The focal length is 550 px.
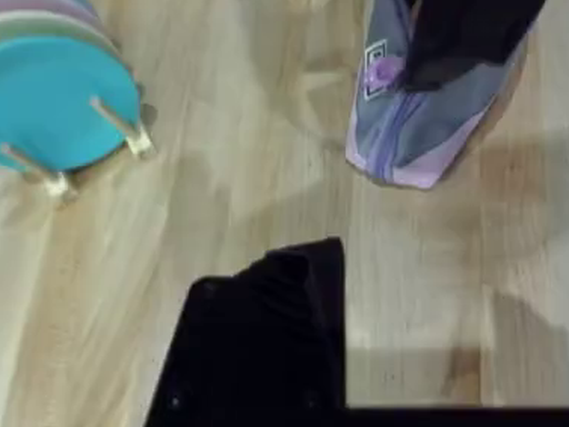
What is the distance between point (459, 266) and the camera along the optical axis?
1.198ft

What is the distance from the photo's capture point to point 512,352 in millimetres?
341

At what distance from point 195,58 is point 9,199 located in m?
0.183

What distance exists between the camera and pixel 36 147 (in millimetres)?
407

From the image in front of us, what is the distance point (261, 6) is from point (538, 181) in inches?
10.47

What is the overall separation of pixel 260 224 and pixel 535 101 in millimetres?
223

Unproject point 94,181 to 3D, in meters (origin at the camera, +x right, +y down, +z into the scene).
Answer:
(-0.145, -0.024, 0.443)

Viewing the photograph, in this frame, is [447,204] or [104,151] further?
[104,151]

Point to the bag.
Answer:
(424, 103)

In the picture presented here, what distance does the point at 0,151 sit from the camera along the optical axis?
384mm

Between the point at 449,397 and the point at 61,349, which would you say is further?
the point at 61,349

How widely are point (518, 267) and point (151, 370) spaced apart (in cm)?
25.8

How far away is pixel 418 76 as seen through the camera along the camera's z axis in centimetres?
27.0

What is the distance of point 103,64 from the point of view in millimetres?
378

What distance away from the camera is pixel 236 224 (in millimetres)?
408

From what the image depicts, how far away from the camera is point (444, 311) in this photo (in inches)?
14.08

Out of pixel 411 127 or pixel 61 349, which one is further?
pixel 61 349

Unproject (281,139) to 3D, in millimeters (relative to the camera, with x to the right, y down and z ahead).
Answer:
(-2, -57, 423)
